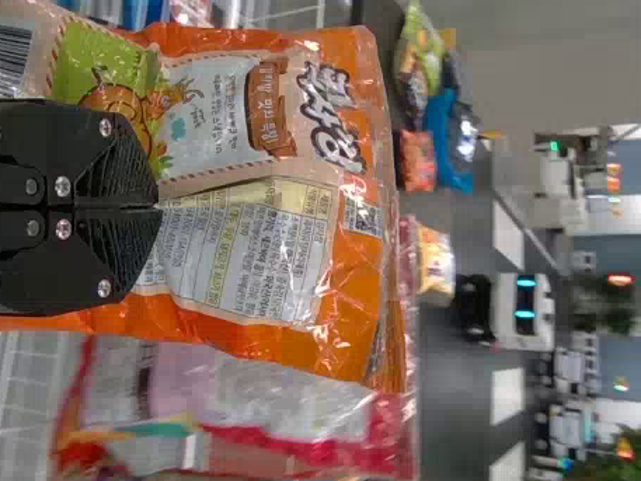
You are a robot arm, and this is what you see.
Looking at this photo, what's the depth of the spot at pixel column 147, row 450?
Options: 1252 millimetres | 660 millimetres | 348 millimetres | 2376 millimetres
348 millimetres
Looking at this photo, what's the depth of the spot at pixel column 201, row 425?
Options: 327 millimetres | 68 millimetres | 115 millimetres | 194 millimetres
327 millimetres
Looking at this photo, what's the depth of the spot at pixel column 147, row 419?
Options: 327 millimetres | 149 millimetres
327 millimetres
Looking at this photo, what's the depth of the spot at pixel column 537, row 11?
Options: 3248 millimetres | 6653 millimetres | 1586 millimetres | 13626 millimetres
1586 millimetres
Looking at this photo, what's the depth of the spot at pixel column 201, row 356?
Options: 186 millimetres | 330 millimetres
330 millimetres
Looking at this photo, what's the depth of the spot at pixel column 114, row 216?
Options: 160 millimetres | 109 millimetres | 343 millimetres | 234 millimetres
160 millimetres
